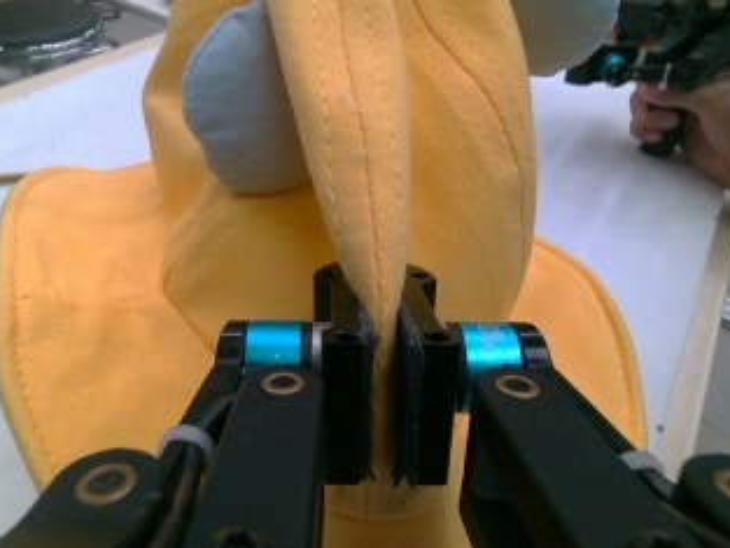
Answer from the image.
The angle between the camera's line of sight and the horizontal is 44°.
